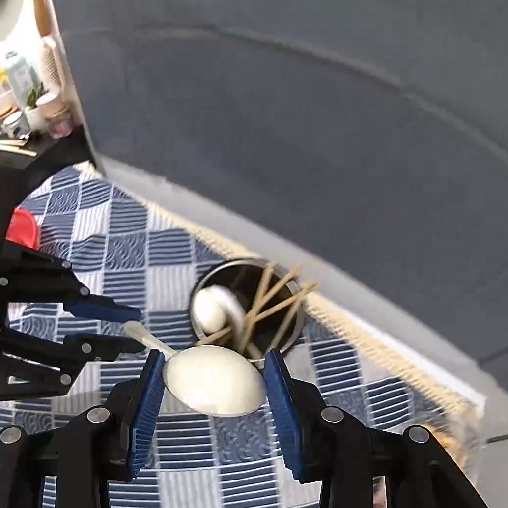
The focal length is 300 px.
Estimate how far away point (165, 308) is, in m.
0.436
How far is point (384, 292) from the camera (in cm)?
41.7
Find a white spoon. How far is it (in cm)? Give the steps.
Pixel: (215, 381)
Edges: (182, 402), (199, 345)
Apparent size = √((199 − 182)² + (402 − 345)²) = 59 px
Actual size ≈ 2.5 cm
Depth = focal length × actual size ÷ apparent size = 300 × 2.5 ÷ 59 = 12.7 cm
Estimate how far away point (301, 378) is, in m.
0.381
